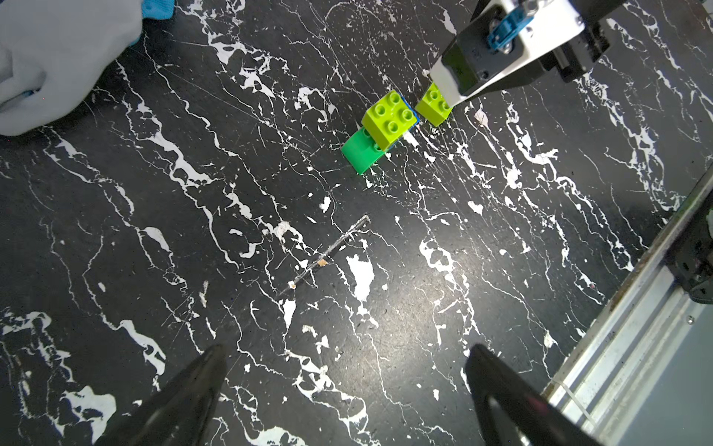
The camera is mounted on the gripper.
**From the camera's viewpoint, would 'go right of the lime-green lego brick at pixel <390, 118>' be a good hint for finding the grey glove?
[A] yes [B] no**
B

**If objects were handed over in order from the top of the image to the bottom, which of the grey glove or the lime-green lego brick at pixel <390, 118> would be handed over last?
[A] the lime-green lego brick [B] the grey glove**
A

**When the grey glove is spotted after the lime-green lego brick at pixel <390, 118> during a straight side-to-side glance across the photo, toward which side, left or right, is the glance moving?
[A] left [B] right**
A

